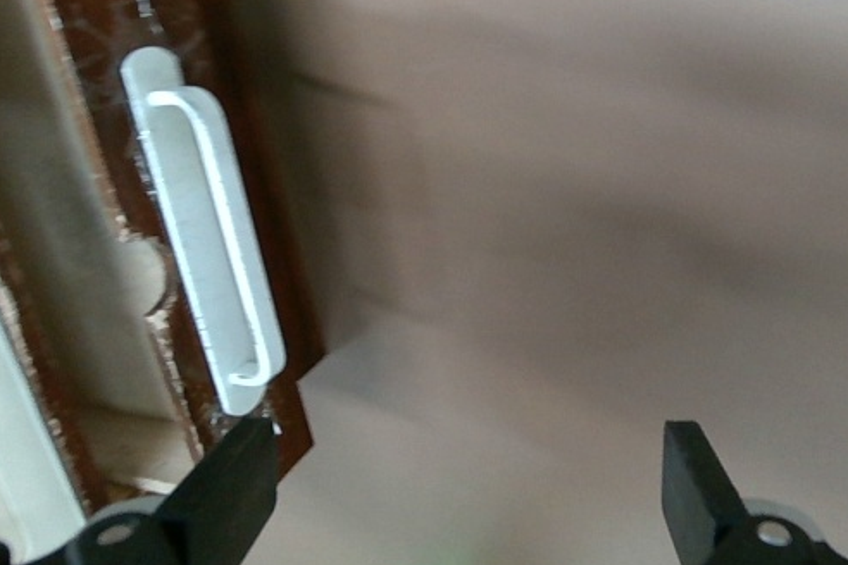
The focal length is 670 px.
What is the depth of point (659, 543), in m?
0.514
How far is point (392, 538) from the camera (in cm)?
64.9
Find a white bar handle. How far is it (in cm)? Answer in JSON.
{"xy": [181, 123], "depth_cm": 34.3}
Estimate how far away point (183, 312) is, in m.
0.353
